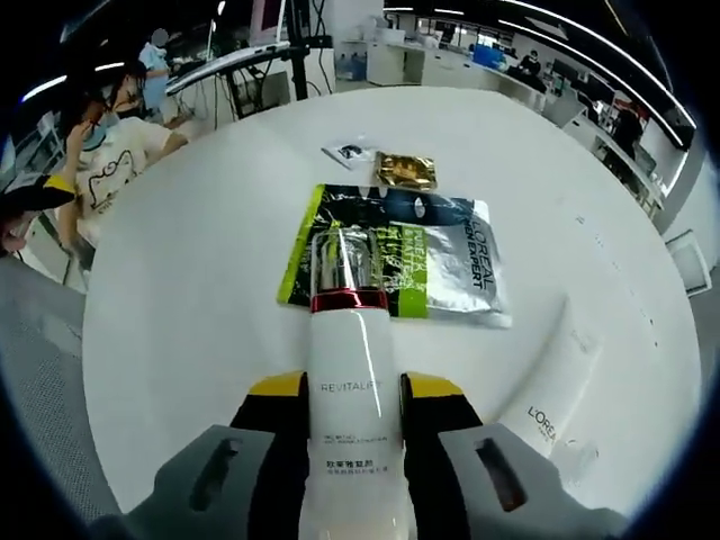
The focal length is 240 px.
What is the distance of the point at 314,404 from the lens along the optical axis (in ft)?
0.277

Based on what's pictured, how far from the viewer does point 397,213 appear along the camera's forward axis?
189mm

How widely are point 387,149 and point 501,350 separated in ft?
0.787

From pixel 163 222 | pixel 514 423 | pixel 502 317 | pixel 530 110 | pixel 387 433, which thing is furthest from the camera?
pixel 530 110

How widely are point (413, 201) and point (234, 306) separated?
16.5cm

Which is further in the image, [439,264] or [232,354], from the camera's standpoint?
[439,264]

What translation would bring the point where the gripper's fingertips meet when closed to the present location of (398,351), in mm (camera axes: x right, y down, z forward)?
(13, -8, 5)

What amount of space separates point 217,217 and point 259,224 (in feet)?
0.168

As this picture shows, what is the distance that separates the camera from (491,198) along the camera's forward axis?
0.689 feet

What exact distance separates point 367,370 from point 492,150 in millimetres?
345

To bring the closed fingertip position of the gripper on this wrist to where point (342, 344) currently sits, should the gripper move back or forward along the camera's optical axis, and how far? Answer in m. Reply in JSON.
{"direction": "back", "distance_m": 0.032}

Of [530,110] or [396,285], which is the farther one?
[530,110]

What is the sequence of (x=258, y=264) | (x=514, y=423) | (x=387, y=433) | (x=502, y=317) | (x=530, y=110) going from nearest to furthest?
(x=387, y=433), (x=514, y=423), (x=502, y=317), (x=258, y=264), (x=530, y=110)

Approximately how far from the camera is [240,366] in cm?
12.6

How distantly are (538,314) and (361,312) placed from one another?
143 millimetres

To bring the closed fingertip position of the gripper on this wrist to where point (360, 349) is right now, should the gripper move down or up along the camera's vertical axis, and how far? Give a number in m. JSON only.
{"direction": "up", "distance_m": 0.023}

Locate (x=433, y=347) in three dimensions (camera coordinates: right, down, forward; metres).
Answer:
(0.046, 0.046, 0.133)

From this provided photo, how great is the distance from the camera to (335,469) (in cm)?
6.6

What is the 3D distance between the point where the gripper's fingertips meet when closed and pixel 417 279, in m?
0.064

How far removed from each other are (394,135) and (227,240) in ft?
0.790

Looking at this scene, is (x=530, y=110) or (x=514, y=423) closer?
(x=514, y=423)

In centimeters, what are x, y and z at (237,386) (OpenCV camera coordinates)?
(-7.2, 7.0, 11.8)

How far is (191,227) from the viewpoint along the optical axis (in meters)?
0.191

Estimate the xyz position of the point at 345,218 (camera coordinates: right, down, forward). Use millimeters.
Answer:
(-9, -41, 186)

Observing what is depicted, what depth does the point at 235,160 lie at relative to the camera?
0.254m

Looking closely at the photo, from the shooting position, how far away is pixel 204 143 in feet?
0.992

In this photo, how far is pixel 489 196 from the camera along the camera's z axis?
212 mm
